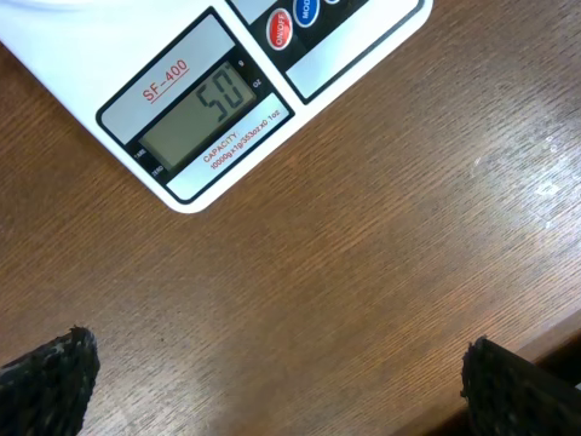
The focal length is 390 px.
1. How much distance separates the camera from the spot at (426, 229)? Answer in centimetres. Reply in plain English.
The distance between the lens and the spot at (426, 229) is 22 cm.
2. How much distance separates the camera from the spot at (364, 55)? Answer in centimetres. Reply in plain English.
The distance between the lens and the spot at (364, 55) is 17 cm.
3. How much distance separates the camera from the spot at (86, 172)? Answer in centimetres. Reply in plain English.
The distance between the lens and the spot at (86, 172) is 19 cm.
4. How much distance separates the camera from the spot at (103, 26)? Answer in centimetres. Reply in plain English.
The distance between the lens and the spot at (103, 26) is 15 cm.
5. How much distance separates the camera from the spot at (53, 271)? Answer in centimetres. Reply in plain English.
The distance between the lens and the spot at (53, 271) is 21 cm.
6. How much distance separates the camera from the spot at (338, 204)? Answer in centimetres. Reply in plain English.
The distance between the lens and the spot at (338, 204) is 21 cm.
